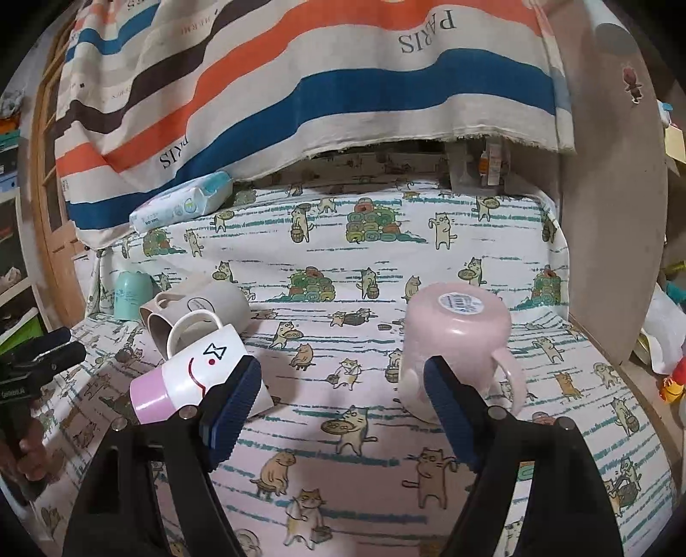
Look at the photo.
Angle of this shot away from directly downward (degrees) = 68
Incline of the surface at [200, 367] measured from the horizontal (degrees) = 29
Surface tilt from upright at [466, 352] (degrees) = 9
